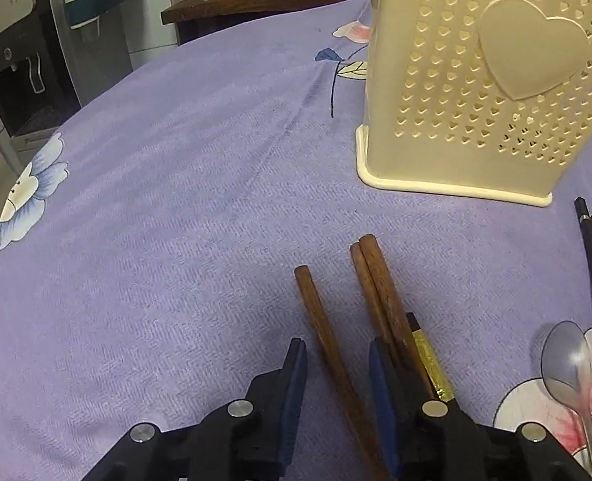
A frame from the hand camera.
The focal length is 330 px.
[request] camera to point (267, 407) distance pls
Tell me briefly.
[reply] About 79 millimeters.
[request] point (505, 38) further from lens than point (462, 210)
[reply] No
[request] Measure the straight-line distance from point (496, 88) to point (528, 171). Answer in a sentence.
[reply] They're about 63 millimeters apart.
